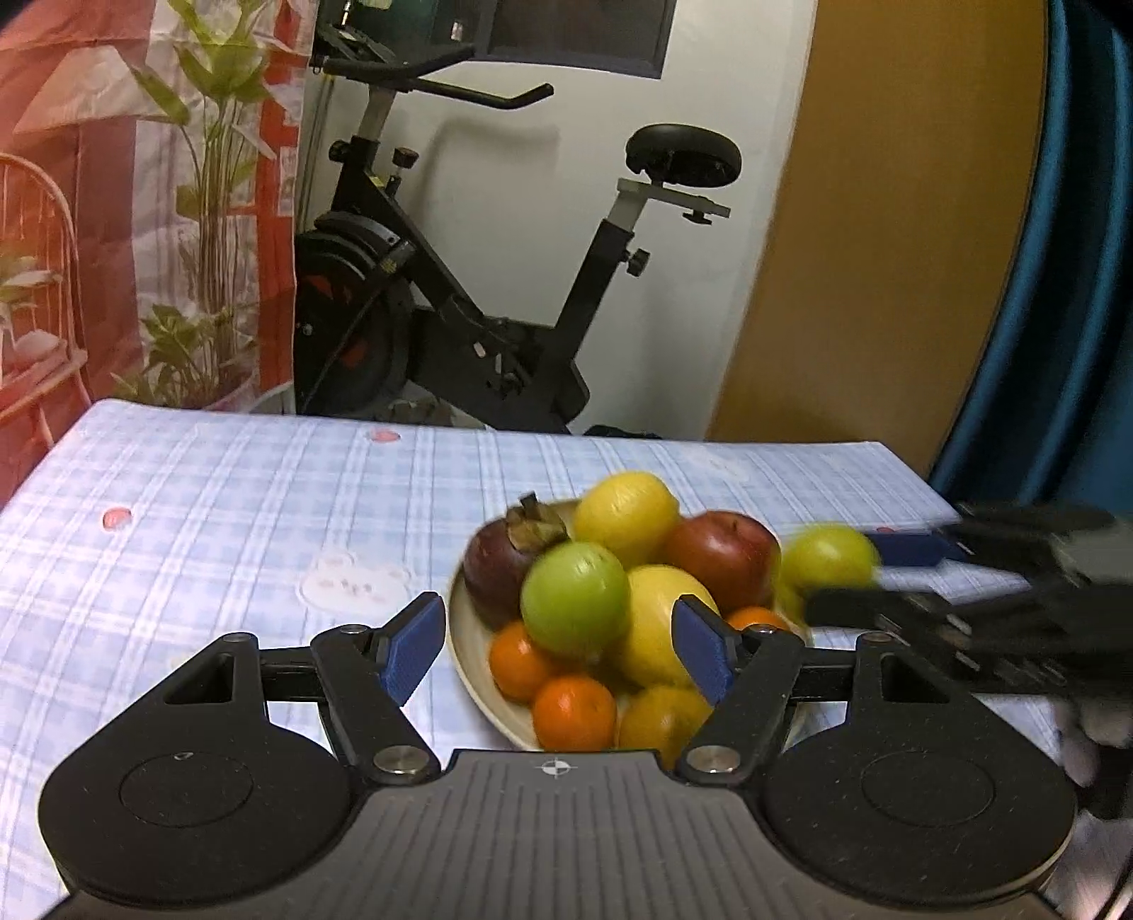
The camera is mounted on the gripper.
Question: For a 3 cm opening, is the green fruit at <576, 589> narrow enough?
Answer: nope

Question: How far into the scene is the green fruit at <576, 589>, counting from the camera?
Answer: 19.9 cm

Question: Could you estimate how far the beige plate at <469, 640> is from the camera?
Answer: 23.6 cm

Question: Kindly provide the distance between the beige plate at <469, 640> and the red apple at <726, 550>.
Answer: 13.5 cm

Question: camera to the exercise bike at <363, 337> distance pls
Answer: 109.7 cm

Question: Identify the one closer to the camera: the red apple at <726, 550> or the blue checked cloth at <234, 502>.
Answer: the red apple

